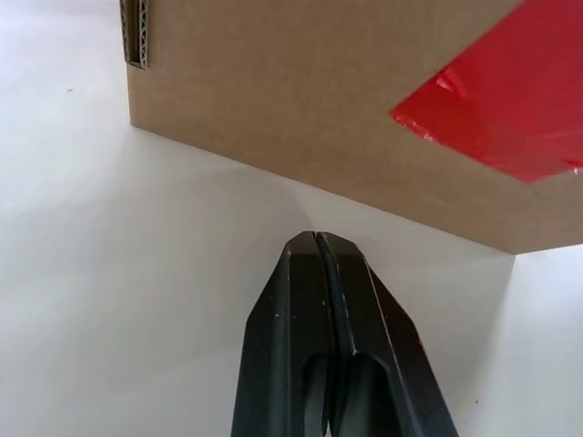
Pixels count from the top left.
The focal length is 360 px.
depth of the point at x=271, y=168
4.3 inches.
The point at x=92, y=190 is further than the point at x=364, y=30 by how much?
1.2 inches.
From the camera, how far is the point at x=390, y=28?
2.4 inches.
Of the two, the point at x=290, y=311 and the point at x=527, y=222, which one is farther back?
The point at x=527, y=222.
